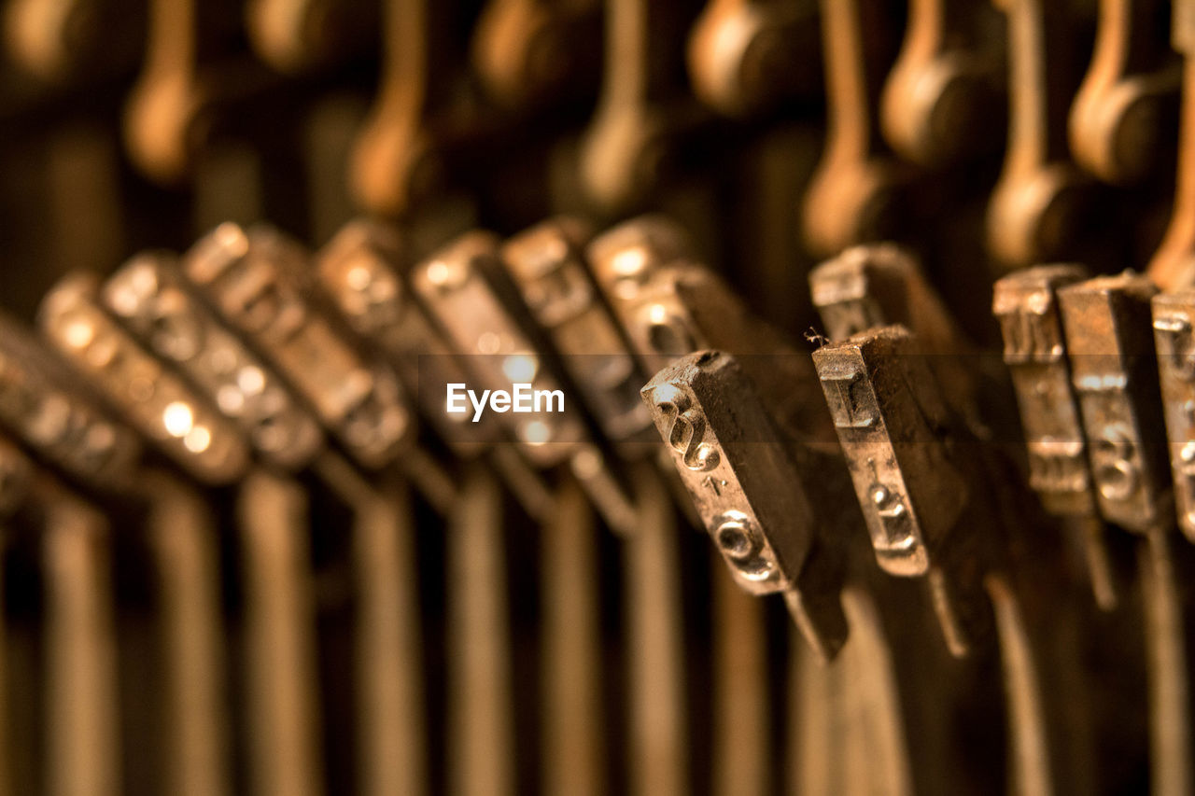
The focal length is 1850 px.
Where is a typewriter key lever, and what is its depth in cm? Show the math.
Location: (1052, 407)
Endpoints: (1023, 271), (1102, 607)
Size in the image = sqrt((1102 - 1023)**2 + (607 - 271)**2) = 345 px
Actual size ~ 1.8 cm
Depth = focal length * actual size / size in the image = 1850 * 1.8 / 345 = 9.7 cm
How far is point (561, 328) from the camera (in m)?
0.113
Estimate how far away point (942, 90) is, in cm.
11.2
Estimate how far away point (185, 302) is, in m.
0.120
